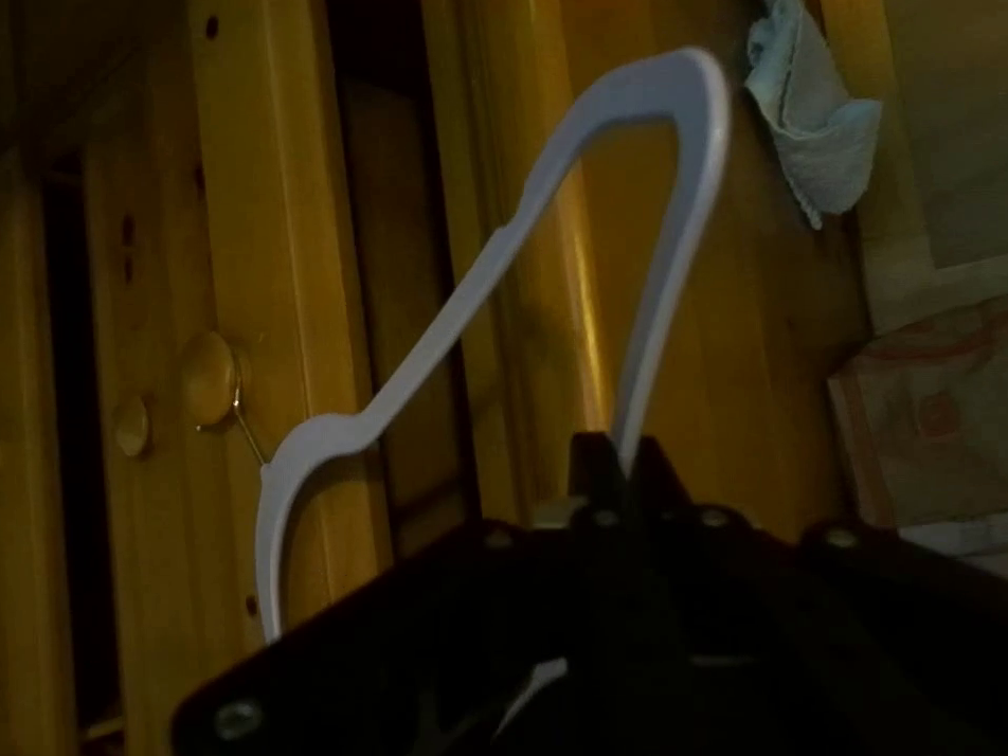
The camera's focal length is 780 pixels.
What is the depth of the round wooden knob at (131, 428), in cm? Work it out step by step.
Actual span ≈ 4.5 cm
Opposite edges: (131, 395), (131, 457)
Span in the image = 457 - 395 = 62 px
Depth = focal length · actual span / span in the image = 780 · 4.5 / 62 = 56.6 cm
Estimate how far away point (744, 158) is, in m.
0.44
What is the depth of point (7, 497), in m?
0.68
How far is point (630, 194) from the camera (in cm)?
31.4
